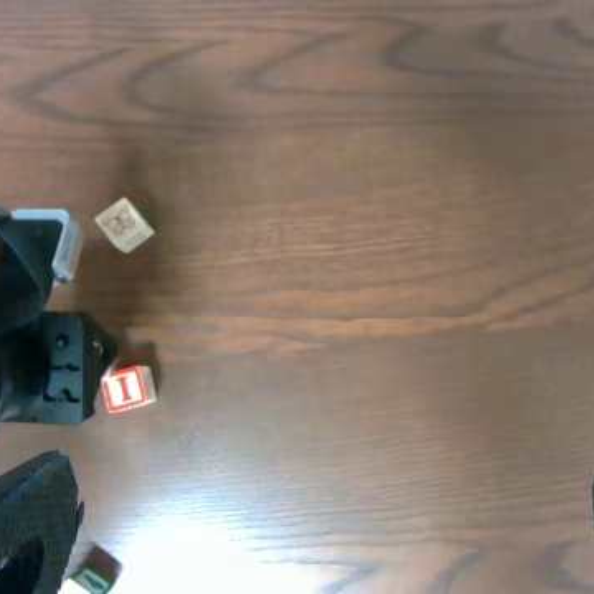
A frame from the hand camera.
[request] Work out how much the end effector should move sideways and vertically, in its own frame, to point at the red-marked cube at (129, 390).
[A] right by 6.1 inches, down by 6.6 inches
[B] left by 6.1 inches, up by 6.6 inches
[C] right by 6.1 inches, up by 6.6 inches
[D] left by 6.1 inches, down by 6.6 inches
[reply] [D]
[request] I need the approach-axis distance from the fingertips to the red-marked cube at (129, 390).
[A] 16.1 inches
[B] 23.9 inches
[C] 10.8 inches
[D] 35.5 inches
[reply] [C]
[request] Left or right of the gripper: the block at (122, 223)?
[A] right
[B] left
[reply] [B]
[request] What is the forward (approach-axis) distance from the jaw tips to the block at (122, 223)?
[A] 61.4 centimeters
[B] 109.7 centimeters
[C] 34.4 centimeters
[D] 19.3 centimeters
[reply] [C]
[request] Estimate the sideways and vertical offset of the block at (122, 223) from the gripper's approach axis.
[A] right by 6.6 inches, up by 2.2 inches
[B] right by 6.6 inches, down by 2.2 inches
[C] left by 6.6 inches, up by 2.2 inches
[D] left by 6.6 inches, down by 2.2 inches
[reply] [D]
